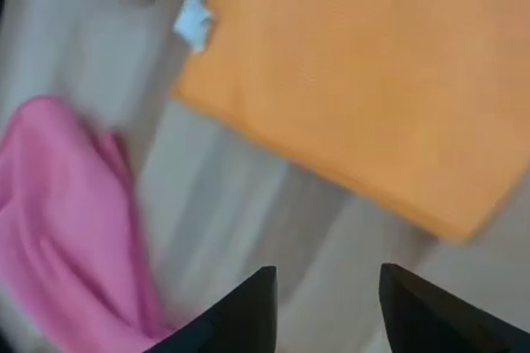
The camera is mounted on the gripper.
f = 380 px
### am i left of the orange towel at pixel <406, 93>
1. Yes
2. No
1

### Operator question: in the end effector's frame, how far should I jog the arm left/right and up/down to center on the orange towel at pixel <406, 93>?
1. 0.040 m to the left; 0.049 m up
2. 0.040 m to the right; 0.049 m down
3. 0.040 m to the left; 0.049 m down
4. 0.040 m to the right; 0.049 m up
4

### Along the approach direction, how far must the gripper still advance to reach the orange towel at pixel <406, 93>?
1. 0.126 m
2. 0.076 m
2

